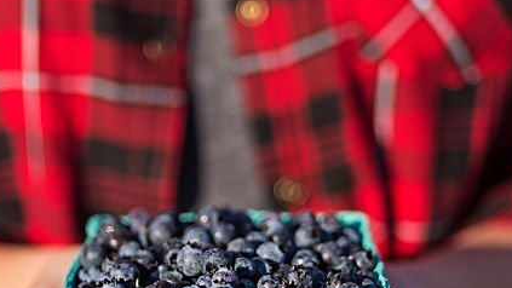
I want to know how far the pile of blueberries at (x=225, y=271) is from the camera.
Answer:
41.6 cm
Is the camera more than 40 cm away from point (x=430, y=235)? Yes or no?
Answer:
yes
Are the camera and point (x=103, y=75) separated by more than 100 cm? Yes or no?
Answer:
no
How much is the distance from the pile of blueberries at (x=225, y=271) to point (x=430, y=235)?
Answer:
18.9 cm
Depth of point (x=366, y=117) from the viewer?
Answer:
57.4 cm
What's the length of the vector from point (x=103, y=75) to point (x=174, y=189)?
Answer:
6.2 cm
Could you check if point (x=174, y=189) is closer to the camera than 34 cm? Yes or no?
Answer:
no
